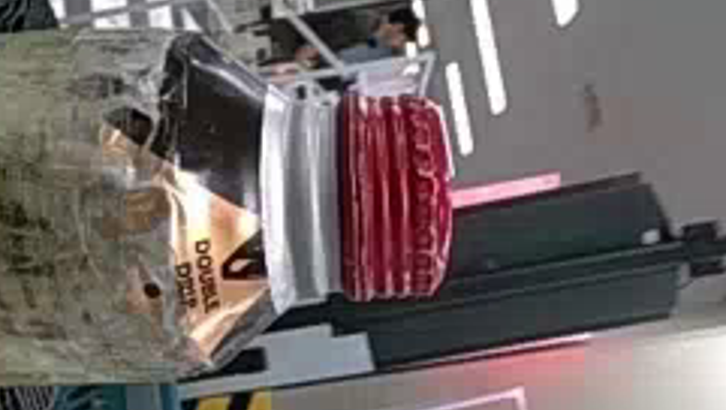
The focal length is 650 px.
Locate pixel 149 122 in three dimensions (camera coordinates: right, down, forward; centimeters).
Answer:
(-3.7, -1.4, 11.0)

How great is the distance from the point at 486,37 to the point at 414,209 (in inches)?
251.54

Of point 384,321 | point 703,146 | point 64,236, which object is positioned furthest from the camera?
point 703,146

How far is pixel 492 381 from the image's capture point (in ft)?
7.133

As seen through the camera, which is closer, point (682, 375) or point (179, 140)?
point (179, 140)

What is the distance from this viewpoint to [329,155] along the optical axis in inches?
4.90

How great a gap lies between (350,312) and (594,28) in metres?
3.206

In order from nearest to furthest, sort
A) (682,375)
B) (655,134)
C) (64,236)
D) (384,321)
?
1. (64,236)
2. (384,321)
3. (682,375)
4. (655,134)

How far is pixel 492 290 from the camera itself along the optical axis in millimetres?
1448

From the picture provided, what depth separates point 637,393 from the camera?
215.4 cm

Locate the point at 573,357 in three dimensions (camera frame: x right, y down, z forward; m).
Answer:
(0.679, 0.495, 2.172)

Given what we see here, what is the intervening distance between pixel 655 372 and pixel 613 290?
32.54 inches

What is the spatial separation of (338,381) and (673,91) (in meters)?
2.179

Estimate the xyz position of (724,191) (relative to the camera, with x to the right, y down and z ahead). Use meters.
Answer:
(1.529, -0.057, 2.900)

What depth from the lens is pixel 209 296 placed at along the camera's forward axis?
0.371ft

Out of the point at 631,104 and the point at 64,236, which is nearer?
the point at 64,236

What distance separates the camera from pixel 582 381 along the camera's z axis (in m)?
2.163

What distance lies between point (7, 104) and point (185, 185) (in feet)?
0.122

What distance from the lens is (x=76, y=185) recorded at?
0.106 meters

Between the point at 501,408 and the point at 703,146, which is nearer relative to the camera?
the point at 501,408

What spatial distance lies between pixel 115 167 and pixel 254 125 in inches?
1.01

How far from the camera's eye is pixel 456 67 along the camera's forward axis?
23.073 ft

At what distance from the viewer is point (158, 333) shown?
11.3 centimetres
